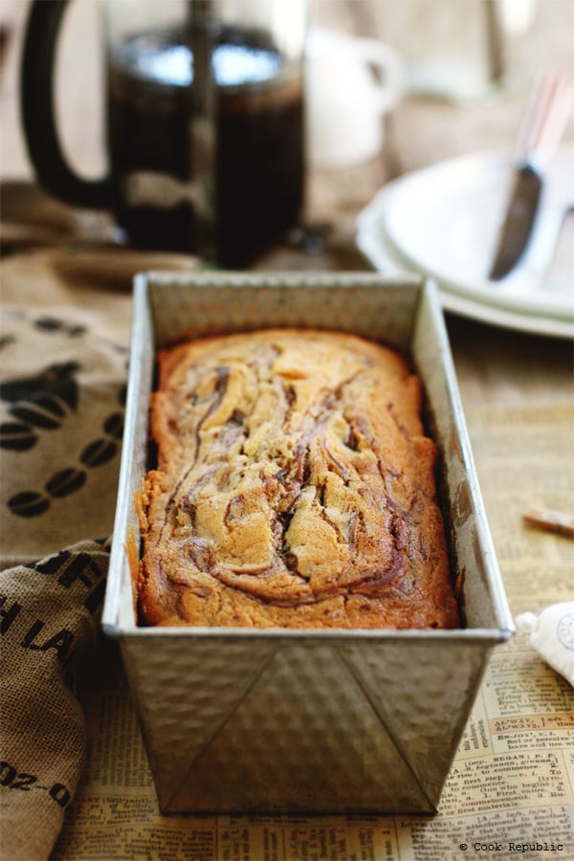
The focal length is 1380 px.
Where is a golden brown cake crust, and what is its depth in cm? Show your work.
Pixel: (291, 487)
Edge pixels: (165, 352), (420, 625)
Apparent span = sqrt((420 - 165)**2 + (625 - 352)**2) = 374 px
Real span ~ 12.8 cm
Distance = focal length * real span / apparent span = 1380 * 12.8 / 374 = 47.2 cm
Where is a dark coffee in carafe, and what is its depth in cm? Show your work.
Pixel: (237, 142)
Edge pixels: (163, 33), (253, 258)
Apparent span = sqrt((253 - 163)**2 + (258 - 33)**2) = 242 px
Real span ~ 11.3 cm
Distance = focal length * real span / apparent span = 1380 * 11.3 / 242 = 64.4 cm
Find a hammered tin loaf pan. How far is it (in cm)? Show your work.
Pixel: (305, 678)
Edge pixels: (298, 276), (309, 808)
Apparent span = sqrt((309 - 298)**2 + (808 - 276)**2) = 532 px
Real span ~ 16.2 cm
Distance = focal length * real span / apparent span = 1380 * 16.2 / 532 = 42.0 cm
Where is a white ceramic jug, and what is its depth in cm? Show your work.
Pixel: (348, 97)
Edge pixels: (338, 167), (356, 36)
Apparent span = sqrt((356 - 338)**2 + (167 - 36)**2) = 132 px
Real span ~ 7.0 cm
Distance = focal length * real span / apparent span = 1380 * 7.0 / 132 = 73.2 cm
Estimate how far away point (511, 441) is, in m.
0.584
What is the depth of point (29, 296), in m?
0.649
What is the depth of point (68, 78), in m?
0.874
